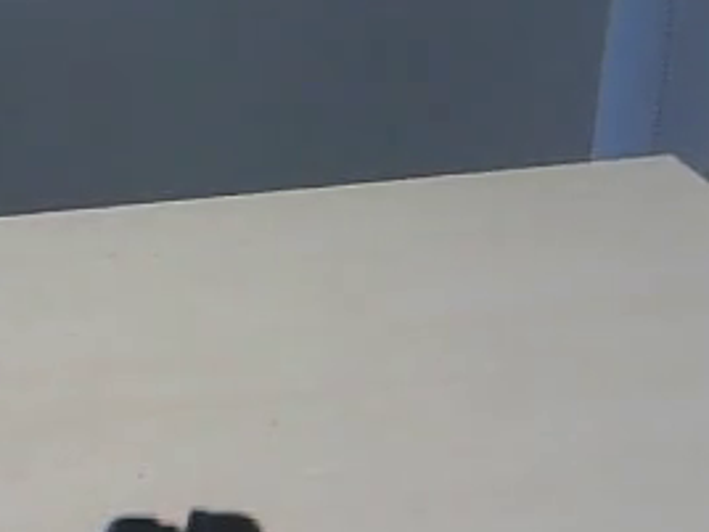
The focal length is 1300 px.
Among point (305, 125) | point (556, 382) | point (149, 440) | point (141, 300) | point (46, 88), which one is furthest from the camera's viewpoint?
point (305, 125)

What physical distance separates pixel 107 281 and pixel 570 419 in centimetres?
22.7

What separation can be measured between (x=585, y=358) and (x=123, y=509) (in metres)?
0.21

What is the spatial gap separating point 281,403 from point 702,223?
266 millimetres

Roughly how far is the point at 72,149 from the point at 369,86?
22.7 cm

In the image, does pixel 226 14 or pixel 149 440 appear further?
pixel 226 14

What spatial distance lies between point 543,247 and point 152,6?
1.237 ft

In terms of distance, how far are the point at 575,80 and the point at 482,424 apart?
58.0cm

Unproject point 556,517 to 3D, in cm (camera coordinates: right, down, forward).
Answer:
(6.9, 8.6, 46.2)

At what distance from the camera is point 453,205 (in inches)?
27.46

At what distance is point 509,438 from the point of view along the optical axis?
50.4 centimetres

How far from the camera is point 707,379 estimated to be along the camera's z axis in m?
0.55

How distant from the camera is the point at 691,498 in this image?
47.3cm

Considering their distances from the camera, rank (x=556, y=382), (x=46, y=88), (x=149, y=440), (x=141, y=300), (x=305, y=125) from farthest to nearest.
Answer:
(x=305, y=125) → (x=46, y=88) → (x=141, y=300) → (x=556, y=382) → (x=149, y=440)

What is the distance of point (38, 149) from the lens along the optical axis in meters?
0.91

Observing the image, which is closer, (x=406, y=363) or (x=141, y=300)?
(x=406, y=363)

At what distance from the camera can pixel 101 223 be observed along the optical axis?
0.67 m

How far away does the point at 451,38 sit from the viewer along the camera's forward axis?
3.247ft

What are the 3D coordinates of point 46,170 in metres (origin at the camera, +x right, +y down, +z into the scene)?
(-0.221, -0.069, 0.917)

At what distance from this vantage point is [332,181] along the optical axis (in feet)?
3.30

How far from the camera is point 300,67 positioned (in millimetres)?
955

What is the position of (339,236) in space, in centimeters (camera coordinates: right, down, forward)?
(-0.7, -1.5, 66.0)

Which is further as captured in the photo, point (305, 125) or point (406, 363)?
point (305, 125)
